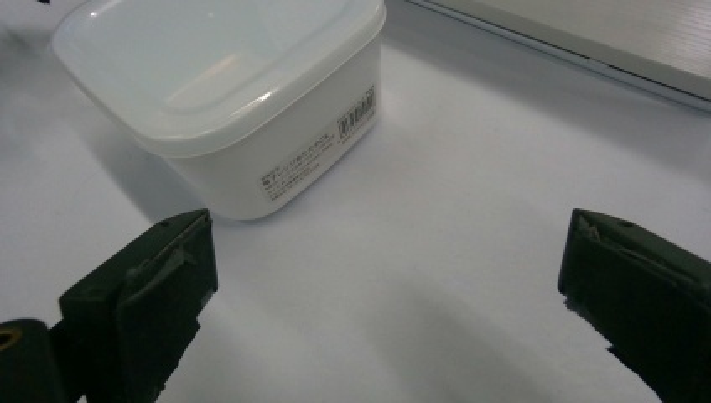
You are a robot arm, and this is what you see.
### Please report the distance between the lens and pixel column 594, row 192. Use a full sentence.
From where the picture was taken, pixel column 594, row 192 is about 0.158m away.

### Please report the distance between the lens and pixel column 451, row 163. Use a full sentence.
From where the picture was taken, pixel column 451, row 163 is about 0.175m away.

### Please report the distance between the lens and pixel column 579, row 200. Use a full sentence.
From where the picture was taken, pixel column 579, row 200 is about 0.157m away.

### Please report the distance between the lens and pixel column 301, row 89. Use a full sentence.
From where the picture was taken, pixel column 301, row 89 is about 0.126m away.

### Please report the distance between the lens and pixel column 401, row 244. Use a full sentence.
From where the picture was taken, pixel column 401, row 244 is about 0.156m away.

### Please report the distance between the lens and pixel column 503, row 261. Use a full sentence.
From where the picture was taken, pixel column 503, row 261 is about 0.146m away.

